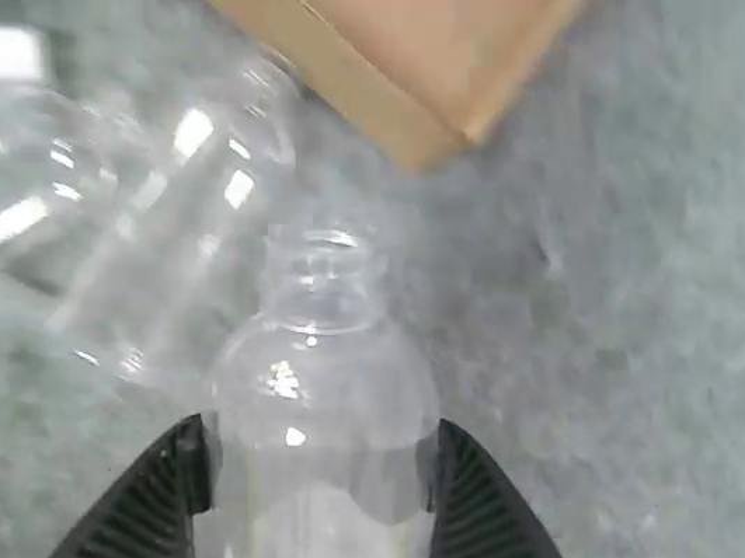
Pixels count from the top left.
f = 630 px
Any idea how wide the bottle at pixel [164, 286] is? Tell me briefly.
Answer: Maybe 4.8 centimeters.
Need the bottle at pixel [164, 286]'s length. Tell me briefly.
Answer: It comes to about 12.0 centimeters.
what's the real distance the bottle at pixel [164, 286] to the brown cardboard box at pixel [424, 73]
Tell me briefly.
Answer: Around 12.1 centimeters, point to point.
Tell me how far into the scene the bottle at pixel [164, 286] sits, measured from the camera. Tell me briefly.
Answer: Roughly 22.2 centimeters.
